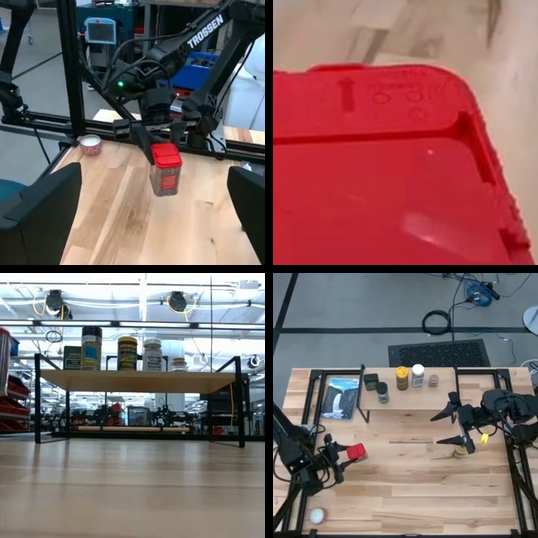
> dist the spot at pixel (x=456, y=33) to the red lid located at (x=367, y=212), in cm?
36.3
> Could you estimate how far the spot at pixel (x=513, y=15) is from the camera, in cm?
45.5
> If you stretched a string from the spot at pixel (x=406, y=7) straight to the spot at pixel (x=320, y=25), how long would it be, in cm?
6.9
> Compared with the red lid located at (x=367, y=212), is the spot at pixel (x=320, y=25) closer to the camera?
Nope
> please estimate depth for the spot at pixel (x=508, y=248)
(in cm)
8.2
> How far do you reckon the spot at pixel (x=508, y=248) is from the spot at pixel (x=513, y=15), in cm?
39.1
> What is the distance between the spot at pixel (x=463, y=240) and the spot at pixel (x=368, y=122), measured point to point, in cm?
2.8
